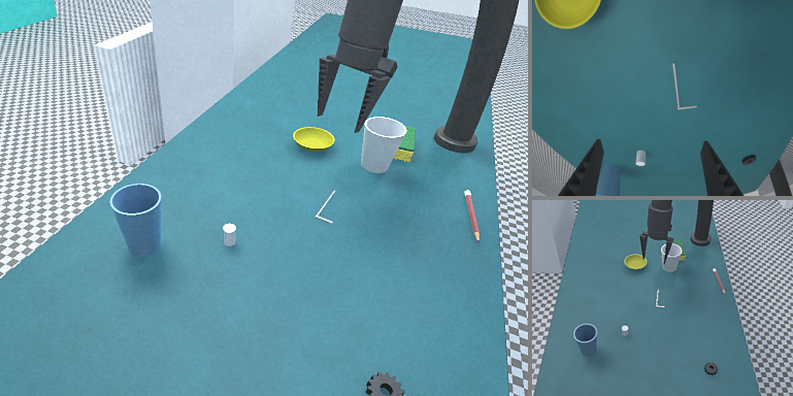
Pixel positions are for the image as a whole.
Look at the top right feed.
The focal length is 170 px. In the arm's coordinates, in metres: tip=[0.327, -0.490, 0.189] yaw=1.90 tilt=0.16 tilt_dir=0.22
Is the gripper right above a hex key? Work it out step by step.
Hex key: pixel (677, 90)
Spot straight below the gripper: (655, 58)
Offset right in the picture ≈ 0.033 m
Offset up in the picture ≈ -0.049 m
Picture right, in the arm's axes = (cos(yaw), sin(yaw)) = (cos(1.90), sin(1.90)) = (-0.323, 0.946)
Picture up, in the arm's axes = (-sin(yaw), cos(yaw)) = (-0.946, -0.323)
Move = offset right × picture right + offset up × picture up = 0.033 × (-0.323, 0.946) + (-0.049) × (-0.946, -0.323) = (0.036, 0.047) m
Target = tip + move = (0.327, -0.490) + (0.036, 0.047) = (0.363, -0.443) m
Length of the move = √(0.036² + 0.047²) = 0.059 m
Lined up (within 0.02 m)? 0.059 ≥ 0.02, so no
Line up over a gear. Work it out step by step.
Gear: pixel (749, 158)
Spot straight below the gripper: (655, 58)
Offset right in the picture ≈ 0.255 m
Offset up in the picture ≈ -0.262 m
Picture right, in the arm's axes = (cos(yaw), sin(yaw)) = (cos(1.90), sin(1.90)) = (-0.323, 0.946)
Picture up, in the arm's axes = (-sin(yaw), cos(yaw)) = (-0.946, -0.323)
Move = offset right × picture right + offset up × picture up = 0.255 × (-0.323, 0.946) + (-0.262) × (-0.946, -0.323) = (0.165, 0.326) m
Target = tip + move = (0.327, -0.490) + (0.165, 0.326) = (0.492, -0.164) m
Length of the move = √(0.165² + 0.326²) = 0.365 m
Lined up before moving (within 0.02 m)? 0.365 ≥ 0.02, so no
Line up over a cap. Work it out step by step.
Cap: pixel (641, 158)
Spot straight below the gripper: (655, 58)
Offset right in the picture ≈ -0.026 m
Offset up in the picture ≈ -0.219 m
Picture right, in the arm's axes = (cos(yaw), sin(yaw)) = (cos(1.90), sin(1.90)) = (-0.323, 0.946)
Picture up, in the arm's axes = (-sin(yaw), cos(yaw)) = (-0.946, -0.323)
Move = offset right × picture right + offset up × picture up = -0.026 × (-0.323, 0.946) + (-0.219) × (-0.946, -0.323) = (0.216, 0.046) m
Target = tip + move = (0.327, -0.490) + (0.216, 0.046) = (0.543, -0.444) m
Length of the move = √(0.216² + 0.046²) = 0.221 m
Lined up before moving (within 0.02 m)? 0.221 ≥ 0.02, so no
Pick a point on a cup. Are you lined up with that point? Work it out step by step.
Cup: pixel (609, 181)
Spot straight below the gripper: (655, 58)
Offset right in the picture ≈ -0.106 m
Offset up in the picture ≈ -0.296 m
Picture right, in the arm's axes = (cos(yaw), sin(yaw)) = (cos(1.90), sin(1.90)) = (-0.323, 0.946)
Picture up, in the arm's axes = (-sin(yaw), cos(yaw)) = (-0.946, -0.323)
Move = offset right × picture right + offset up × picture up = -0.106 × (-0.323, 0.946) + (-0.296) × (-0.946, -0.323) = (0.314, -0.005) m
Target = tip + move = (0.327, -0.490) + (0.314, -0.005) = (0.641, -0.495) m
Length of the move = √(0.314² + (-0.005)²) = 0.314 m
Lined up (within 0.02 m)? 0.314 ≥ 0.02, so no
